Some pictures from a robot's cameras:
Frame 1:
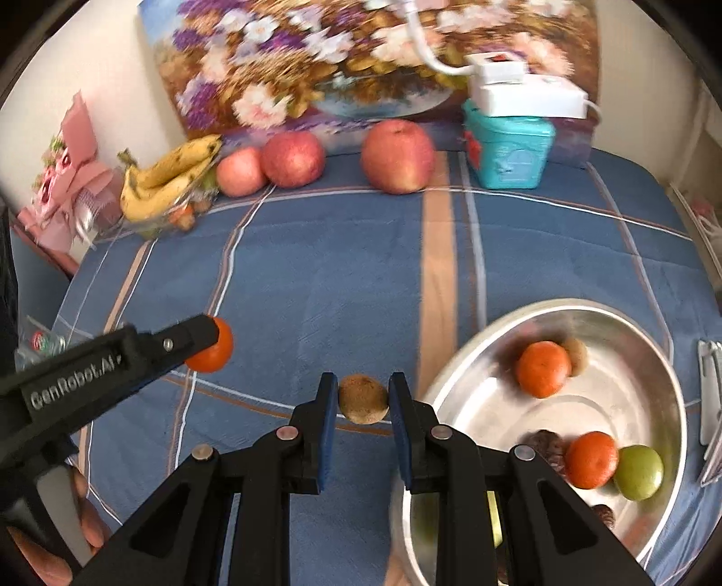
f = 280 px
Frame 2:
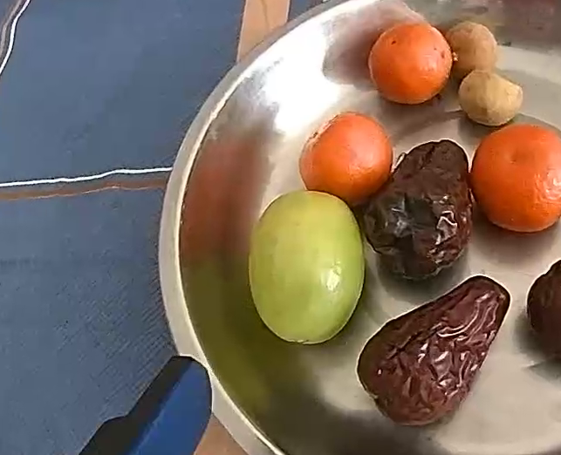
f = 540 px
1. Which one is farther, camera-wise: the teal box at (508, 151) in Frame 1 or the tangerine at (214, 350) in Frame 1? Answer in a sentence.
Of the two, the teal box at (508, 151) in Frame 1 and the tangerine at (214, 350) in Frame 1, the farther is the teal box.
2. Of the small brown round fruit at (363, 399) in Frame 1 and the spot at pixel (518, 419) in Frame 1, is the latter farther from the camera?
yes
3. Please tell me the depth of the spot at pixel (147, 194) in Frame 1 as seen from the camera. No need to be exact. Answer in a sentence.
Looking through the camera, the spot at pixel (147, 194) in Frame 1 is about 312 mm away.
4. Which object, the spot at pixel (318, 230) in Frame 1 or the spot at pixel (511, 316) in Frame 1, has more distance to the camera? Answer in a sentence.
Measured from the camera, the farther of the spot at pixel (318, 230) in Frame 1 and the spot at pixel (511, 316) in Frame 1 is the spot at pixel (318, 230) in Frame 1.
